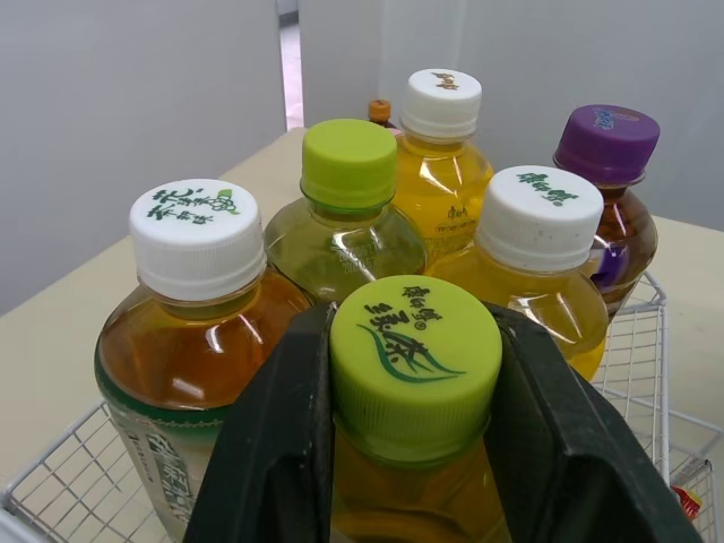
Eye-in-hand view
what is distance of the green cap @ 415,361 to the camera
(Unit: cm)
7.4 cm
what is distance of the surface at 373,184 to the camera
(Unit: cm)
13.5 cm
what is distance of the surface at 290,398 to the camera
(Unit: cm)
6.3 cm
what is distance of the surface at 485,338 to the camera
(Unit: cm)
7.8 cm
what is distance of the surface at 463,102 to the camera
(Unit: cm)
17.1 cm
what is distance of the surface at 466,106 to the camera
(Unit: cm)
17.3 cm
